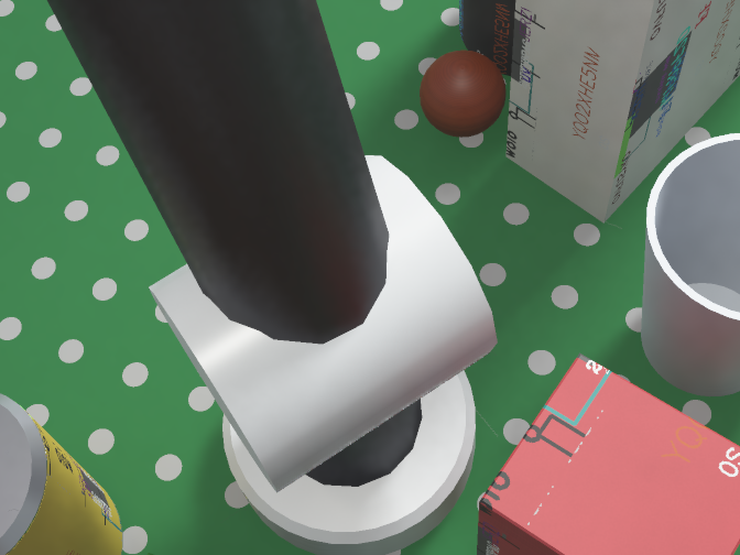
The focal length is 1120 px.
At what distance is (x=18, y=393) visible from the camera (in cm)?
52.8

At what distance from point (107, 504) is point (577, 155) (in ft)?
0.856

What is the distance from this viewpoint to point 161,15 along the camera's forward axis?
0.253 meters

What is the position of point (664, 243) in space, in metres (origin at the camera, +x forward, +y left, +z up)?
(0.479, -0.124, 0.014)

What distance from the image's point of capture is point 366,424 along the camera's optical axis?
37.0 cm

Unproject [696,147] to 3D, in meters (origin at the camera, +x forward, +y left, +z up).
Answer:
(0.440, -0.127, 0.051)

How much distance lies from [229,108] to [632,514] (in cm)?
19.4

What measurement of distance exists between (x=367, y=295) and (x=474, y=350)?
0.050 meters

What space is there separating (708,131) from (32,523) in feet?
1.221

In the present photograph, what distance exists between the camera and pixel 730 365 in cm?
45.5

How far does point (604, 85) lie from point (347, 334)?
0.589 ft

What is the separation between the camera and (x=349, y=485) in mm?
458

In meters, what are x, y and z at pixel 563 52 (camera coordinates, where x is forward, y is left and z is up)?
(0.465, -0.080, 0.093)

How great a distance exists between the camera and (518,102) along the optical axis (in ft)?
1.706

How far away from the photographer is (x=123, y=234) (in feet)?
1.849

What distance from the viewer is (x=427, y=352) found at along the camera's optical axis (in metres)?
0.363

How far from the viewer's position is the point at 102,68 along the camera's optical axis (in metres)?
0.271
